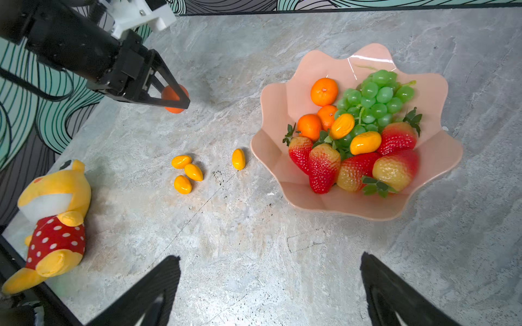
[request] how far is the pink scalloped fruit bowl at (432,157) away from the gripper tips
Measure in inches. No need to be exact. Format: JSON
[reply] {"value_in": 9}
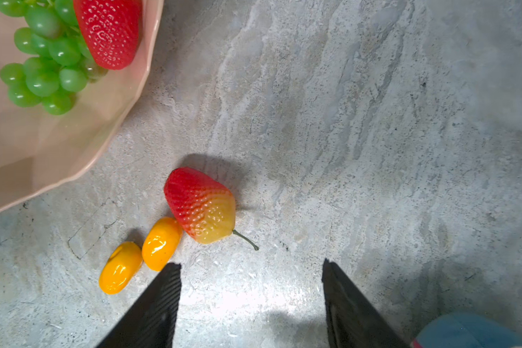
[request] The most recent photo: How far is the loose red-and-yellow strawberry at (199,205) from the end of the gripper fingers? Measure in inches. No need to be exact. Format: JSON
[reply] {"value_in": 3}
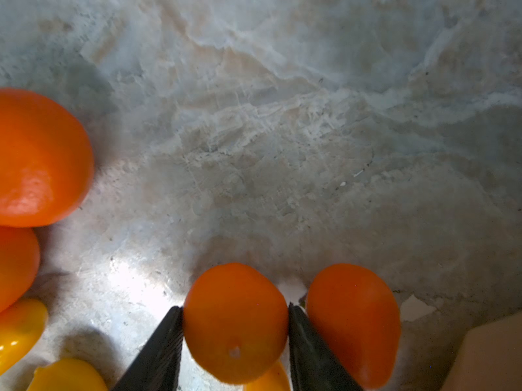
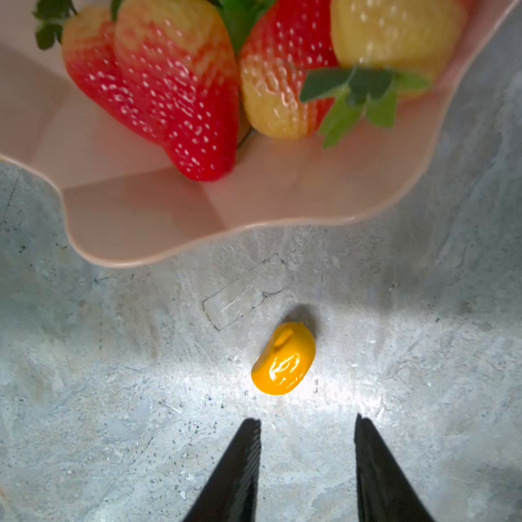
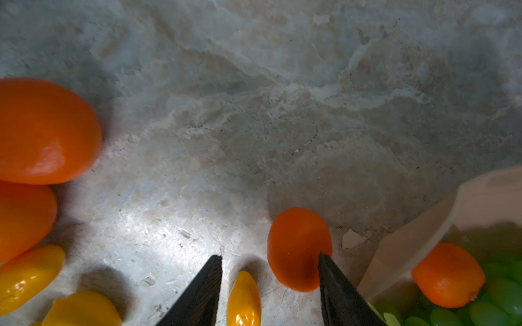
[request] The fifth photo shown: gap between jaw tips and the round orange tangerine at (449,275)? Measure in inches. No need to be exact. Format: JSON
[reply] {"value_in": 5}
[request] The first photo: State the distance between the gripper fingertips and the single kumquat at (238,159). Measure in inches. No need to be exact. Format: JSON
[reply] {"value_in": 9}
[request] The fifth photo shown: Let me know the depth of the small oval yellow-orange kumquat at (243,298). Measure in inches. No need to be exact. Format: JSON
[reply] {"value_in": 4}
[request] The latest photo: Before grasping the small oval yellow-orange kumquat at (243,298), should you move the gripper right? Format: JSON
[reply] {"value": false}
